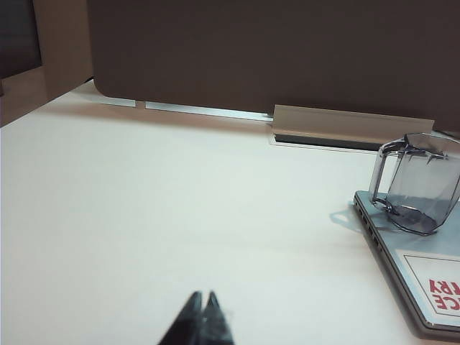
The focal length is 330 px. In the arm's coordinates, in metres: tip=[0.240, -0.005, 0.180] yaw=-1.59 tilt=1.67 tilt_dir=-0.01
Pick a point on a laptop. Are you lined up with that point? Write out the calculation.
Laptop: pixel (422, 264)
Spot straight below the gripper: below the picture
Error right in the picture ≈ 0.214 m
Error up in the picture ≈ 0.207 m
Picture right, in the arm's axes = (cos(yaw), sin(yaw)) = (cos(-1.59), sin(-1.59)) = (-0.019, -1.000)
Picture up, in the arm's axes = (-sin(yaw), cos(yaw)) = (1.000, -0.019)
Move = error right × picture right + error up × picture up = 0.214 × (-0.019, -1.000) + 0.207 × (1.000, -0.019) = (0.203, -0.218) m
Target = tip + move = (0.240, -0.005) + (0.203, -0.218) = (0.443, -0.223) m
Length of the move = √(0.203² + (-0.218)²) = 0.298 m
Lined up (within 0.02 m)? 0.298 ≥ 0.02, so no
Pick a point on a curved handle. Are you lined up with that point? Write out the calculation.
Curved handle: pixel (389, 147)
Spot straight below the gripper: below the picture
Error right in the picture ≈ 0.185 m
Error up in the picture ≈ 0.283 m
Picture right, in the arm's axes = (cos(yaw), sin(yaw)) = (cos(-1.59), sin(-1.59)) = (-0.019, -1.000)
Picture up, in the arm's axes = (-sin(yaw), cos(yaw)) = (1.000, -0.019)
Move = error right × picture right + error up × picture up = 0.185 × (-0.019, -1.000) + 0.283 × (1.000, -0.019) = (0.279, -0.190) m
Target = tip + move = (0.240, -0.005) + (0.279, -0.190) = (0.519, -0.195) m
Length of the move = √(0.279² + (-0.190)²) = 0.338 m
Lined up (within 0.02 m)? 0.338 ≥ 0.02, so no
